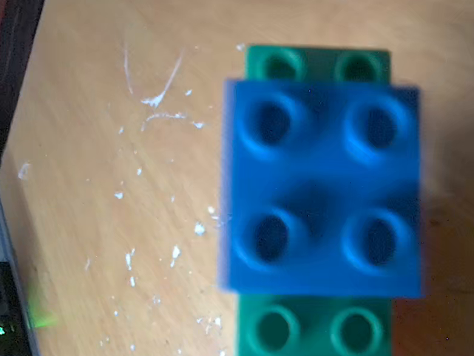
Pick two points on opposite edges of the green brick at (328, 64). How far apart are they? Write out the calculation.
True size ≈ 3.1 cm
Endpoints: (246, 62), (390, 66)
Size in the image = √((390 − 246)² + (66 − 62)²) = 144 px
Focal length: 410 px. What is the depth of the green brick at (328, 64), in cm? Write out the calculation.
Distance = focal length × true size ÷ size in the image = 410 × 3.1 ÷ 144 = 8.8 cm
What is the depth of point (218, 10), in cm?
22.2
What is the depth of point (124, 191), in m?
0.281
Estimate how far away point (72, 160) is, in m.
0.353
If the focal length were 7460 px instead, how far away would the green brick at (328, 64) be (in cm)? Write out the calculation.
Distance = focal length × true size ÷ size in the image = 7460 × 3.1 ÷ 144 = 160.6 cm
